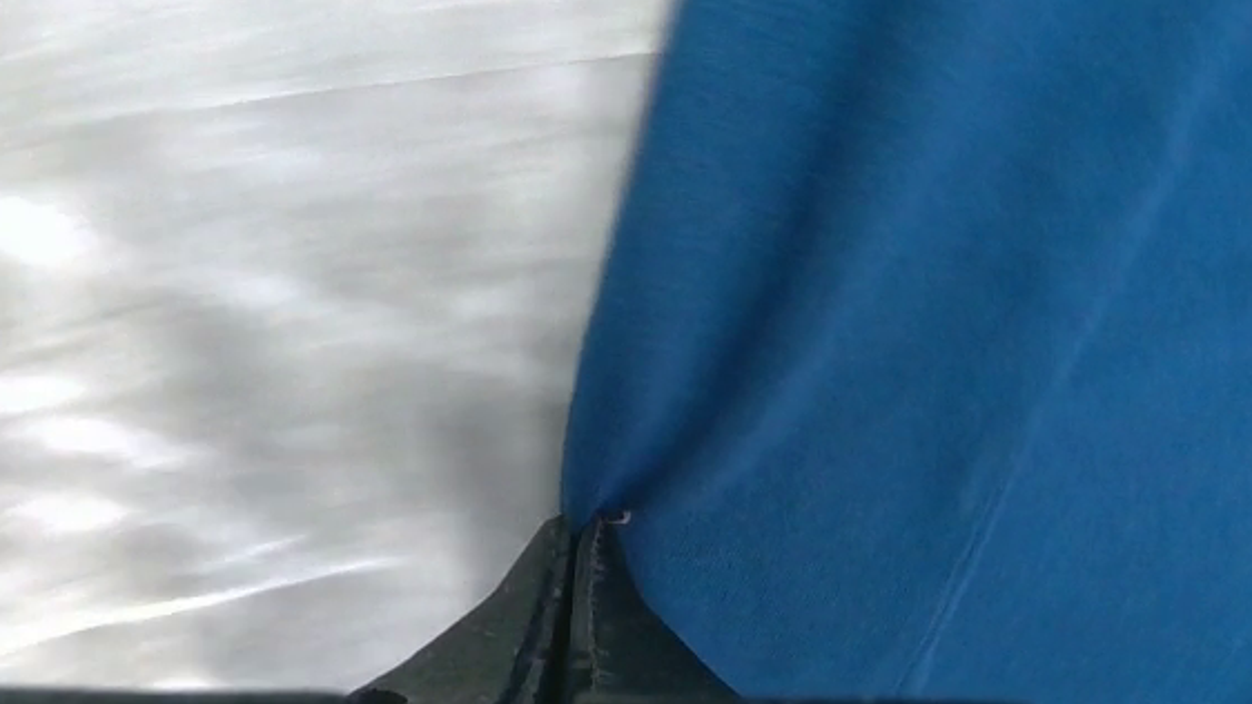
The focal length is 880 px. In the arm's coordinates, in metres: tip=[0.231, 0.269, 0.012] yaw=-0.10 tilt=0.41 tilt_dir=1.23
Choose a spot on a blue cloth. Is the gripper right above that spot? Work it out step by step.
Blue cloth: pixel (939, 404)
Spot straight below the gripper: (576, 540)
Gap right in the image ≈ 0.059 m
Gap up in the image ≈ 0.023 m
Image right, in the arm's axes = (cos(yaw), sin(yaw)) = (cos(-0.10), sin(-0.10)) = (0.995, -0.100)
Image up, in the arm's axes = (-sin(yaw), cos(yaw)) = (0.100, 0.995)
Move = gap right · image right + gap up · image up = 0.059 · (0.995, -0.100) + 0.023 · (0.100, 0.995) = (0.061, 0.017) m
Target = tip + move = (0.231, 0.269) + (0.061, 0.017) = (0.292, 0.286) m
Length of the move = √(0.061² + 0.017²) = 0.063 m
Lined up (within 0.02 m)? 0.063 ≥ 0.02, so no
